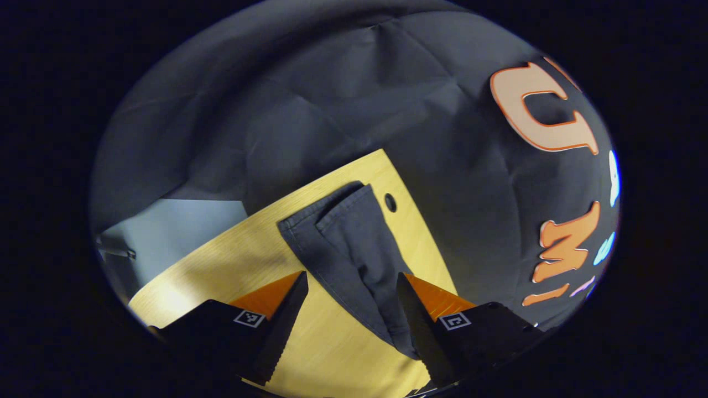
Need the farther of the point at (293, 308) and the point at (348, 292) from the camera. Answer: point at (348, 292)
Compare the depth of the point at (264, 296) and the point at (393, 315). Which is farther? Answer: point at (393, 315)
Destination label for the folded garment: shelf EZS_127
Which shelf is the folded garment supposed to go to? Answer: Shelf EZS_127
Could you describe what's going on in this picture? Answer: A two-fingered black and orange gripper is reaching toward a dark folded garment on a pale wooden board. Behind it hangs creased dark cloth, with large orange-edged letters and some smaller colourful shapes on the right.
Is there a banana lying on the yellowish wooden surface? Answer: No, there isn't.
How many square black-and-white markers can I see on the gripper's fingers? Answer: There are two square markers, one on each finger.
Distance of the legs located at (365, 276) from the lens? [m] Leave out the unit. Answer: 0.247
